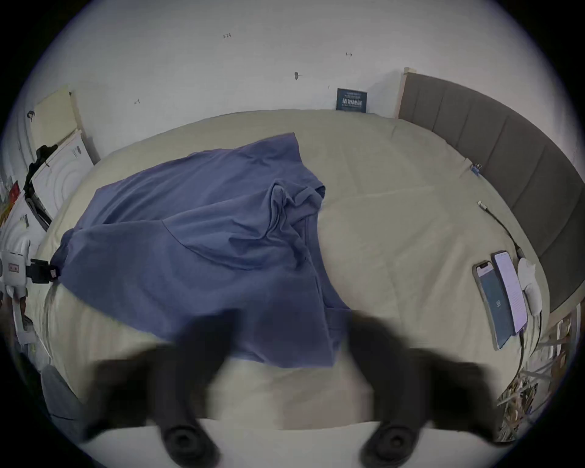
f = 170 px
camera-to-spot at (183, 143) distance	44.6 cm
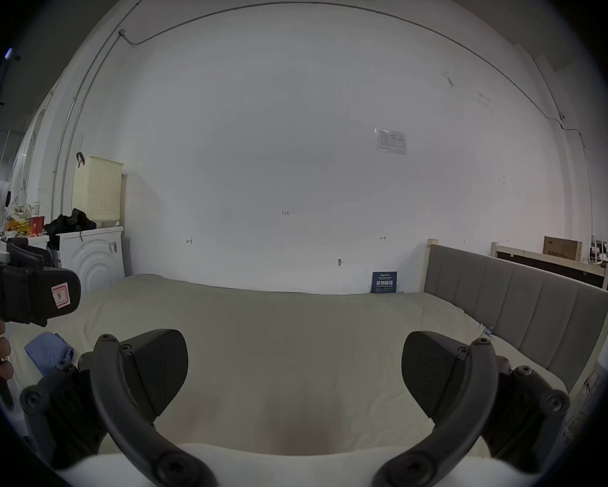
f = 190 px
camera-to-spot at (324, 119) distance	104.6 cm
